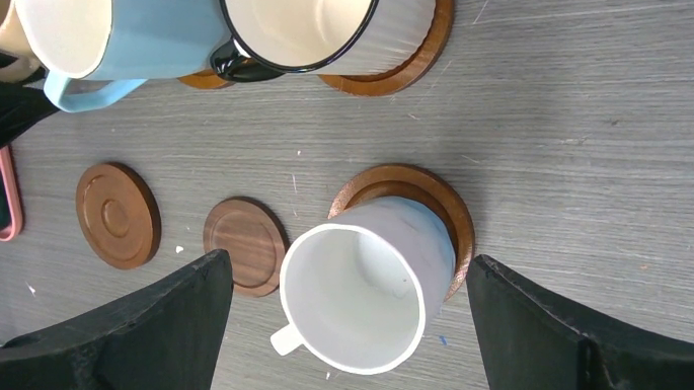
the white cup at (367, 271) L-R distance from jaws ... right 0.011 metres
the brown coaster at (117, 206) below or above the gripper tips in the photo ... above
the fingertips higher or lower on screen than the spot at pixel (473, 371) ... higher
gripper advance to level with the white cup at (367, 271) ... 0.092 metres
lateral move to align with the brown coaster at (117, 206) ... left 0.236 metres
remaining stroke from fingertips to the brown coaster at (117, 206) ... 0.200 metres
